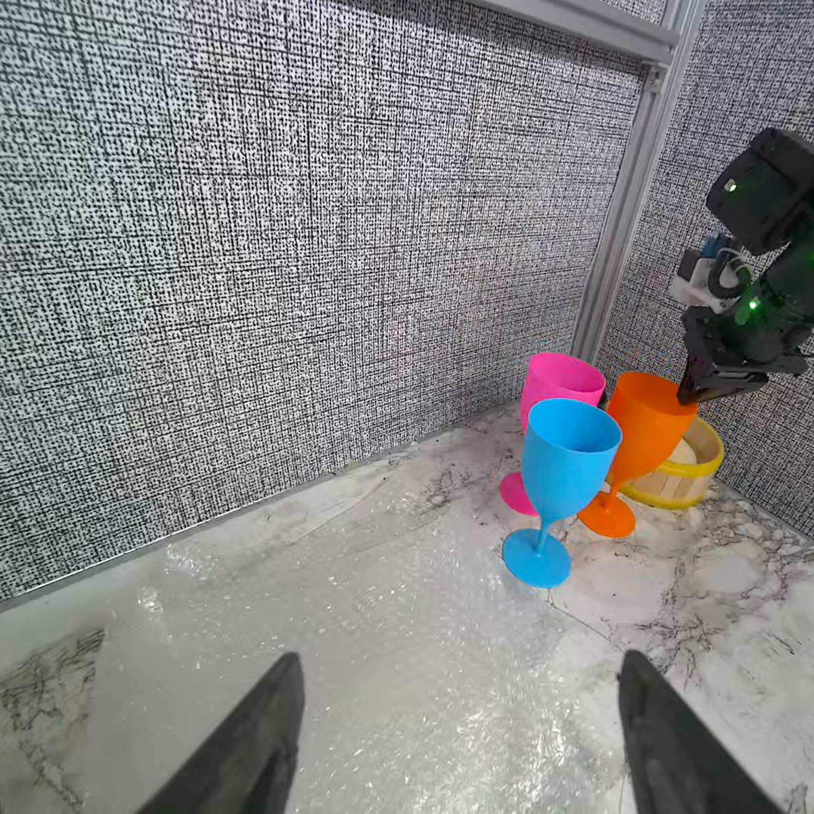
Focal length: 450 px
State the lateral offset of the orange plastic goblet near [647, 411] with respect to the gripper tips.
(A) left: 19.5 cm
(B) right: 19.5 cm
B
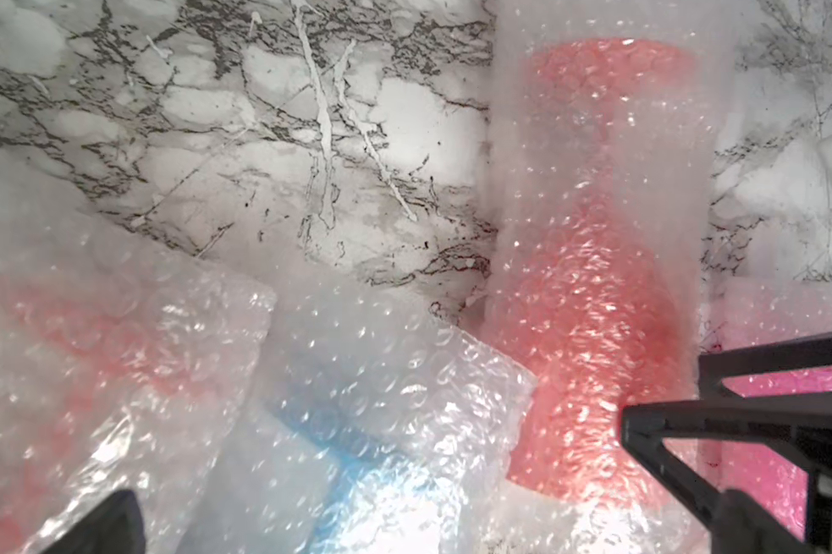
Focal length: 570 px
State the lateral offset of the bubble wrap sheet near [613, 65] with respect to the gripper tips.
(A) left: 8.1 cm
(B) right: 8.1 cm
B
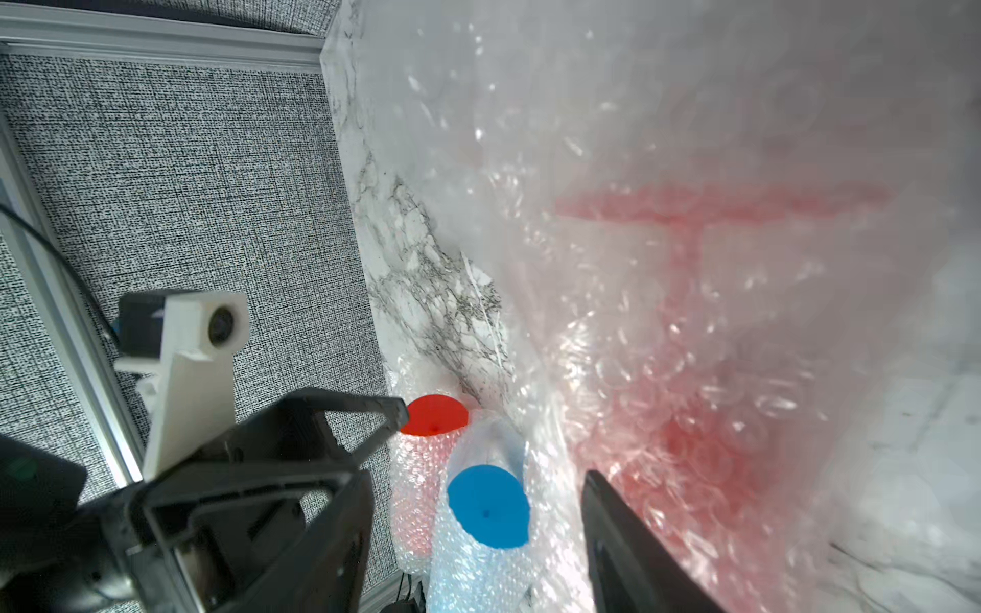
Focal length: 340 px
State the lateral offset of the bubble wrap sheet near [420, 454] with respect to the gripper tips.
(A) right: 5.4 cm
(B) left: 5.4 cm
B
